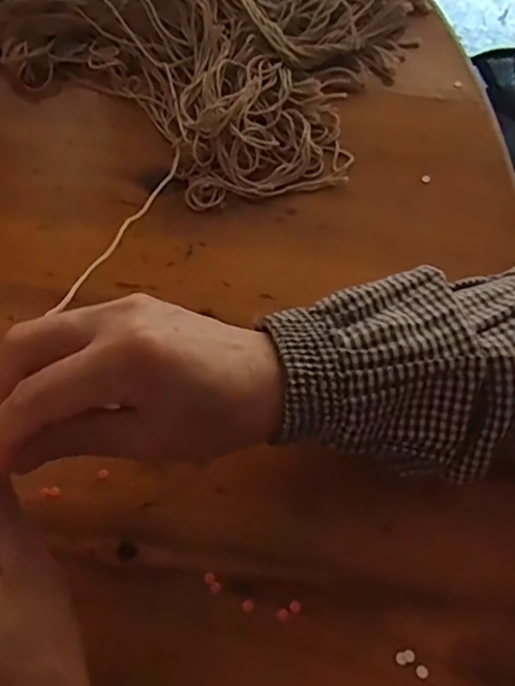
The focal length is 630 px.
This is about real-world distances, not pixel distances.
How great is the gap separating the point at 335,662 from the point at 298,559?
1.84 inches

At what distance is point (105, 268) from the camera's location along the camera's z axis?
37.6cm

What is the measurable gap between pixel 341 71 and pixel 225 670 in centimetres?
37.5

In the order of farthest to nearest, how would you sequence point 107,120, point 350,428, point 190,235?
point 107,120 > point 190,235 > point 350,428

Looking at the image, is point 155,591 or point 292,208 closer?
point 155,591

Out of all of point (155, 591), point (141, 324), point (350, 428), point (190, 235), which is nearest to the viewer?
point (141, 324)

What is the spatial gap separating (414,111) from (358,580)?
30.0cm

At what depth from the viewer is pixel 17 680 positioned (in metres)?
0.214

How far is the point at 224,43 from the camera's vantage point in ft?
1.377

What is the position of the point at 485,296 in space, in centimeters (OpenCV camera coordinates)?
(10.8, -2.2, 30.3)

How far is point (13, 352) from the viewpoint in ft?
0.760

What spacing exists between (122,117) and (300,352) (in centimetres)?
25.4

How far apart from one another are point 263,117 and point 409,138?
9.7 cm

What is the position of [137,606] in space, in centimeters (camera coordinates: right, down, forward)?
(-5.7, 12.6, 30.0)

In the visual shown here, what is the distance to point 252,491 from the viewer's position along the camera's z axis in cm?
32.3

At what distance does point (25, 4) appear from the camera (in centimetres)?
42.7

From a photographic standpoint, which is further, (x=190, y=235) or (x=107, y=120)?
(x=107, y=120)

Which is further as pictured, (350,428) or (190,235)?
(190,235)

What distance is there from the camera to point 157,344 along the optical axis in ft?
0.743

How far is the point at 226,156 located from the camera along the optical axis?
0.397 m

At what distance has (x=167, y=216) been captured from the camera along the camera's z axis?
39.0cm

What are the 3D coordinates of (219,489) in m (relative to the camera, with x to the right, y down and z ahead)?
(-0.020, 0.075, 0.324)

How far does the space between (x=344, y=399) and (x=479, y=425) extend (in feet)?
0.209
